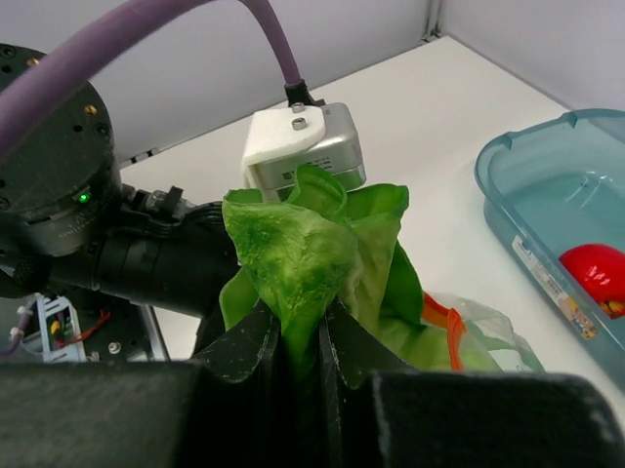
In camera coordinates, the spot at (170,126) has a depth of 696 millimetres.
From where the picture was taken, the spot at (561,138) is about 497 millimetres away.
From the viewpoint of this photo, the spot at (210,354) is 80 millimetres away.
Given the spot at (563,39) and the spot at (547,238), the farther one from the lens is the spot at (563,39).
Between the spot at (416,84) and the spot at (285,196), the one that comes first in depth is the spot at (285,196).
